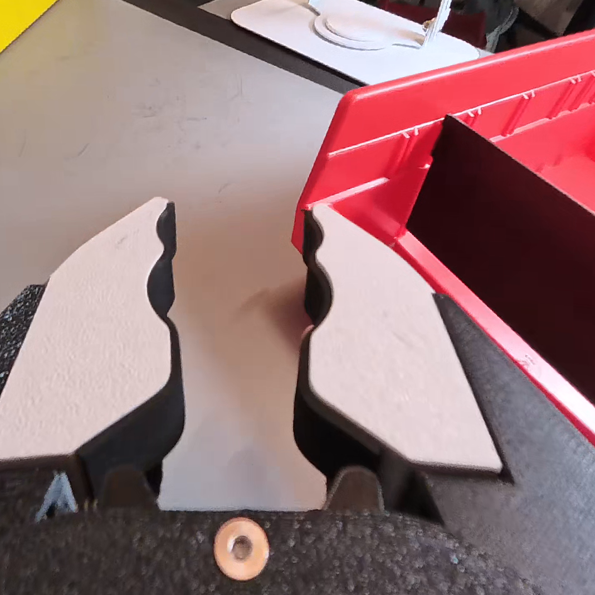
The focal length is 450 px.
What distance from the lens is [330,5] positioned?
1.534 ft

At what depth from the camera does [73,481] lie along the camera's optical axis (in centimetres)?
6.3

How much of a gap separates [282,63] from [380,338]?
1.239 ft

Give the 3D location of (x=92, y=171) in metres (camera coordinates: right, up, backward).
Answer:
(-0.133, 0.083, -0.265)

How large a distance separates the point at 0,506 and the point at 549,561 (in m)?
0.066

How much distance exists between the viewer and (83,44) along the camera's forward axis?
0.353 meters

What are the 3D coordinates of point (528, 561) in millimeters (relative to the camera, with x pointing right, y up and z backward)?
(26, -30, -61)

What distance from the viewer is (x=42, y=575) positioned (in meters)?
0.049

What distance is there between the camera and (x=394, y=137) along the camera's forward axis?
0.661ft

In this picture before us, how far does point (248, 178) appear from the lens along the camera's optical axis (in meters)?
0.288

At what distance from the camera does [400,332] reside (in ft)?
0.289

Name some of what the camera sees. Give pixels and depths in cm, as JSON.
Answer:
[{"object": "black divider", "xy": [577, 278], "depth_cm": 20.4}, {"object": "red bin", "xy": [520, 105], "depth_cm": 25.3}]

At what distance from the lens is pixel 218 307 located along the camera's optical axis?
0.745 ft
